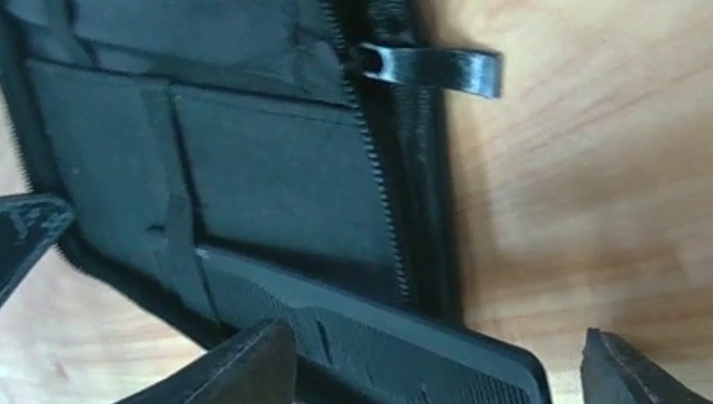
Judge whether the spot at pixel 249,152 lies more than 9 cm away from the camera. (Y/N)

Y

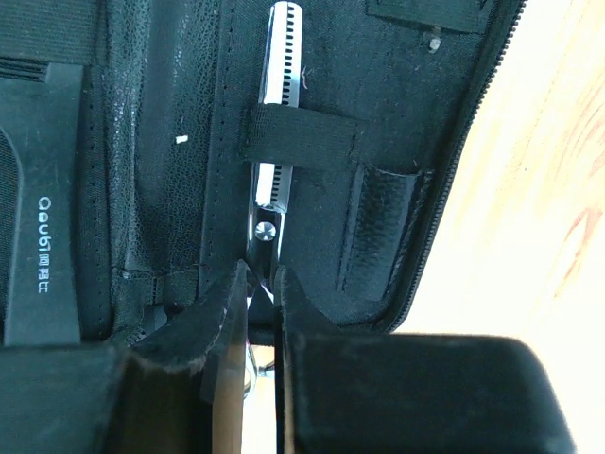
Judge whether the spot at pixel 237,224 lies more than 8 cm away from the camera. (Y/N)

Y

